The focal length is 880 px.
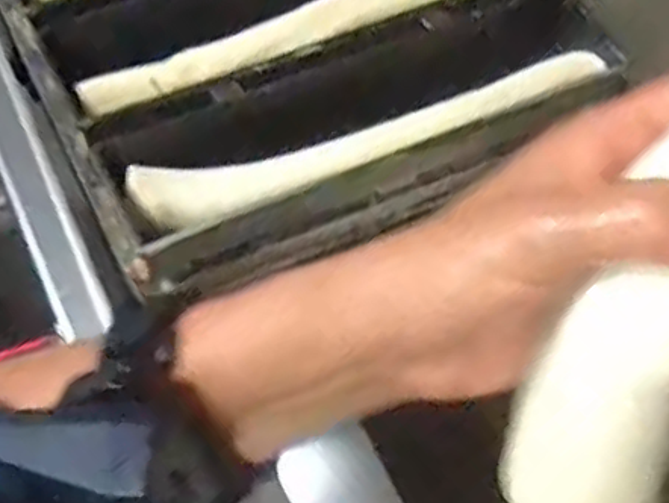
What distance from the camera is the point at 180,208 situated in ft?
1.998

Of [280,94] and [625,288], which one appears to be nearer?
[625,288]

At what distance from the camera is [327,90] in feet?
2.204

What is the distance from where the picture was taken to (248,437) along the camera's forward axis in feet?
0.900

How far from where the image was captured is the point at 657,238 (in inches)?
8.21

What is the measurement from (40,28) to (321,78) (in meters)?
0.196

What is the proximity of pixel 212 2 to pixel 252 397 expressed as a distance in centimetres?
50.4

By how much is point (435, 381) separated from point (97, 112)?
409 millimetres

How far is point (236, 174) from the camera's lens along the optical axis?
610mm

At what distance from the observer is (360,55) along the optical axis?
668 mm

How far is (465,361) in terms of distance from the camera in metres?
0.255

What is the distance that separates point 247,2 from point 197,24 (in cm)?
4.6

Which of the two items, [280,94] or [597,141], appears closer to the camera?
[597,141]

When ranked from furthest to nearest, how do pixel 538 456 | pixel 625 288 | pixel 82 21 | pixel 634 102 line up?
1. pixel 82 21
2. pixel 538 456
3. pixel 634 102
4. pixel 625 288

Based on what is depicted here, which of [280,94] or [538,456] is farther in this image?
[280,94]

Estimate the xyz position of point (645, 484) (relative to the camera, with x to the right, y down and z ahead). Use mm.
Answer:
(96, 71, 263)

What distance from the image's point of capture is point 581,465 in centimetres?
26.5

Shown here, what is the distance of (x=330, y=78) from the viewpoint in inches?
26.30

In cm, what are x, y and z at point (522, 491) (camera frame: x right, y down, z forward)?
(6.2, 7.9, 28.2)

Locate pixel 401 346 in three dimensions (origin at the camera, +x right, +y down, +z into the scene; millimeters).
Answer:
(19, 27, 251)

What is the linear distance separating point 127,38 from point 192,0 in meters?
0.060

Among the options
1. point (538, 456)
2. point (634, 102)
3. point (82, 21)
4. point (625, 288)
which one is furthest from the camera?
point (82, 21)

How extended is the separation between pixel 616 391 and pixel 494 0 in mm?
499
